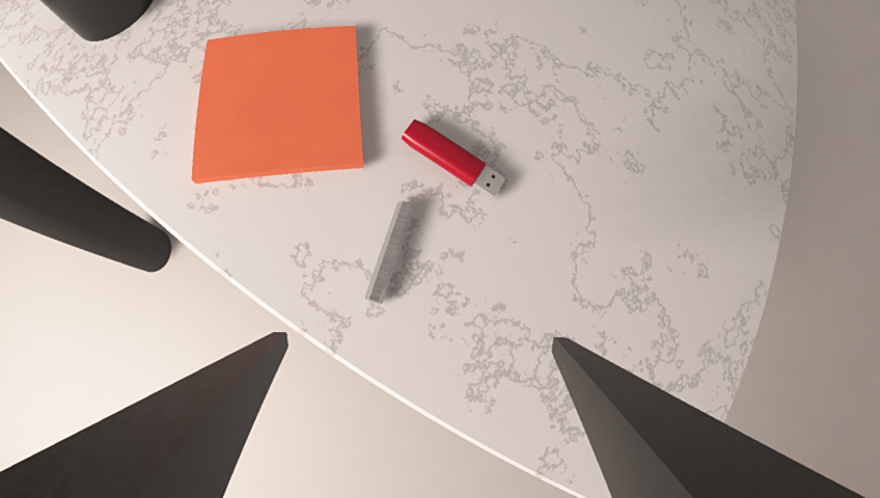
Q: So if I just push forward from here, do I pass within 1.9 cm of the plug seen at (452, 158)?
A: No.
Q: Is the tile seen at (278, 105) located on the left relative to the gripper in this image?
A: Yes.
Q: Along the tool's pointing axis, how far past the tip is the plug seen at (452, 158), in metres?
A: Approximately 0.109 m.
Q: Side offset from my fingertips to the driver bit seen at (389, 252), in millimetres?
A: Left by 14 mm.
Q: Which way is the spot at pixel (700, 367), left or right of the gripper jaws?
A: Right.
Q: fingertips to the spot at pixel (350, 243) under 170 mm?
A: Yes.
